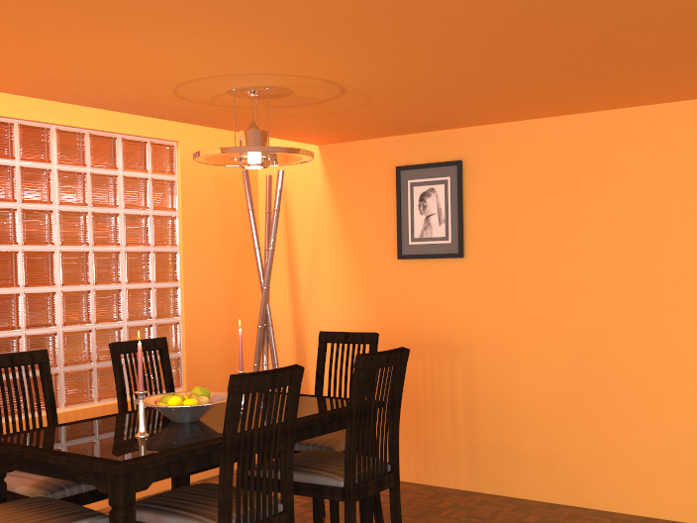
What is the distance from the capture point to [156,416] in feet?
9.80

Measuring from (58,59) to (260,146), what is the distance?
2.27 feet

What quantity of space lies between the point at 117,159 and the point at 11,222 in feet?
2.09

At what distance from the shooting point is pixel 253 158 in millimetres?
3145

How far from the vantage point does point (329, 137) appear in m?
4.35

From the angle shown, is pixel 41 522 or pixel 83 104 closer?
pixel 41 522

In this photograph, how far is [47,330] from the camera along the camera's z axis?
376cm

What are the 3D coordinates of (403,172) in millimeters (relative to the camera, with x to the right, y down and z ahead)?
(268, -432, 4314)

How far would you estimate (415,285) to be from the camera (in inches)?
169

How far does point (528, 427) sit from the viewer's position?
3.96 metres

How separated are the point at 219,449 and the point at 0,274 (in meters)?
1.57

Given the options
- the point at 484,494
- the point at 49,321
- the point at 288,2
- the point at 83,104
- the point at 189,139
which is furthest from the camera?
the point at 189,139

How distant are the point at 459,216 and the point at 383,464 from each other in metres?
1.55

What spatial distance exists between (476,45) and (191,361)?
2446mm

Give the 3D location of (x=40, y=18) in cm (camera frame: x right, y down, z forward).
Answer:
(-77, -61, 223)

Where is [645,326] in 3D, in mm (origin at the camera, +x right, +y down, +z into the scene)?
(1236, 271, 3656)

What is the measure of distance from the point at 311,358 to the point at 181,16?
269 centimetres

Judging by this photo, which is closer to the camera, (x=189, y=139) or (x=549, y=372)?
(x=549, y=372)

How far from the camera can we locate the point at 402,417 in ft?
14.2

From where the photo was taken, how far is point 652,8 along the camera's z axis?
2.26 m

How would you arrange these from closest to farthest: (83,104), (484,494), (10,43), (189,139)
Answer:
(10,43)
(83,104)
(484,494)
(189,139)

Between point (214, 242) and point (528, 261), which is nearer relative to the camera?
point (528, 261)

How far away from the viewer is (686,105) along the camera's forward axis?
11.7 ft
